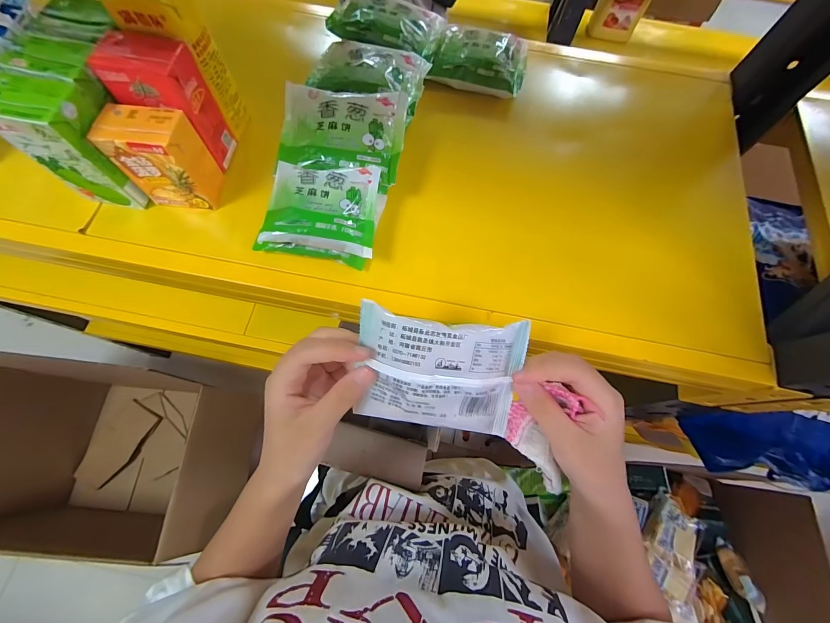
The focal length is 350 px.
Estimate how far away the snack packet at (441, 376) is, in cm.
24.4
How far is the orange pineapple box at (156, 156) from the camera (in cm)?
32.4
